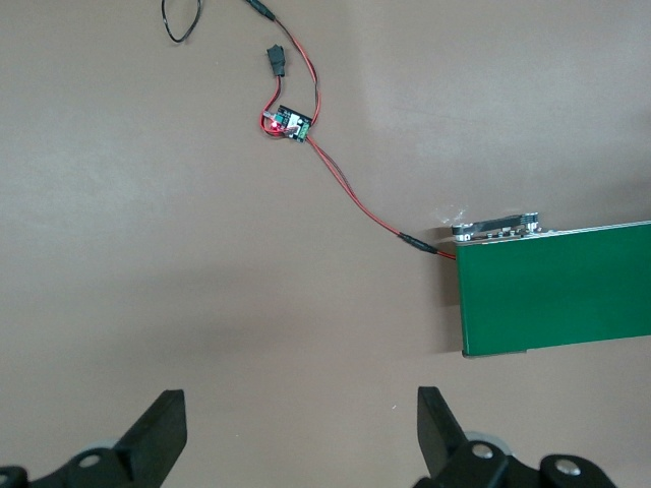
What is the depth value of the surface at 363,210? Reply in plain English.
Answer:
Close to 563 millimetres.
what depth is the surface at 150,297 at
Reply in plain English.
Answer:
586 millimetres from the camera.
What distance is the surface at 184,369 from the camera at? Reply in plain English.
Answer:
Close to 602 millimetres.
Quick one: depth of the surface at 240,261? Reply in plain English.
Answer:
Its depth is about 576 millimetres.
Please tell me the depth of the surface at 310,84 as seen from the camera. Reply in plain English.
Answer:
About 539 millimetres.
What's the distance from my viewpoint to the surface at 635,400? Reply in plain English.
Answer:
It's about 598 millimetres away.
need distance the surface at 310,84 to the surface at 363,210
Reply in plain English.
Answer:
My estimate is 188 millimetres.
